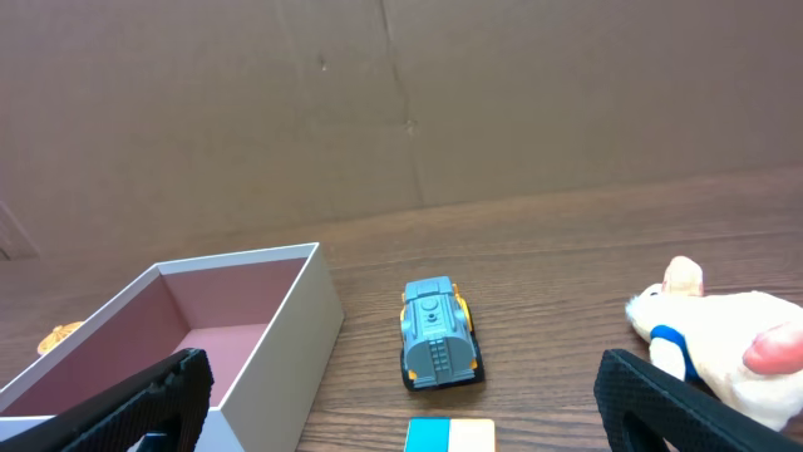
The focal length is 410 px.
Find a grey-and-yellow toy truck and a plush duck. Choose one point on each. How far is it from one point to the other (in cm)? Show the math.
Grey-and-yellow toy truck: at (438, 332), depth ≈ 28.5 cm
Plush duck: at (727, 345), depth ≈ 23.7 cm
Difference across the image ≈ 16.5 cm
Depth difference = 28.5 - 23.7 = 4.8 cm
Straight-line distance = sqrt(difference across the image^2 + depth difference^2) = sqrt(16.5^2 + 4.8^2) = 17.2 cm
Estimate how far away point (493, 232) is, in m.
0.536
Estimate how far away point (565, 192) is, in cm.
59.3
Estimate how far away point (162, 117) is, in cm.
63.7
